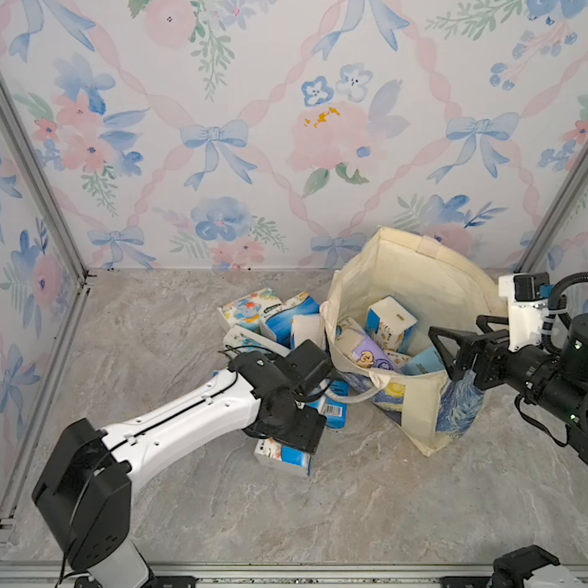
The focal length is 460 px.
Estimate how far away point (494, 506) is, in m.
0.86
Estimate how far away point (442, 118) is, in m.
0.96
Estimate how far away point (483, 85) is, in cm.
90.6
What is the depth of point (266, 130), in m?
0.98
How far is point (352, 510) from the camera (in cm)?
85.2
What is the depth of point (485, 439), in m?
0.94
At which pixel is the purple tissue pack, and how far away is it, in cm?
(371, 354), 82.2 cm
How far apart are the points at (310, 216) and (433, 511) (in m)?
0.71
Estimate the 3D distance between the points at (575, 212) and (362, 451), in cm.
73.8
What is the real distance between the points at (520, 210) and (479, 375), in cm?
73.2
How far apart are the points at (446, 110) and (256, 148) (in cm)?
39.9
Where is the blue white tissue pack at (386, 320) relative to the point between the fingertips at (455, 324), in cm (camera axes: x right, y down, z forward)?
-2.0, -0.5, 32.4
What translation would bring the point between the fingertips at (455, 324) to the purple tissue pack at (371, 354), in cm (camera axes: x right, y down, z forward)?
-8.3, 5.5, 16.8
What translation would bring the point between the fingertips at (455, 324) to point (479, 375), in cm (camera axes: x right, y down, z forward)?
-0.3, 6.2, -8.5
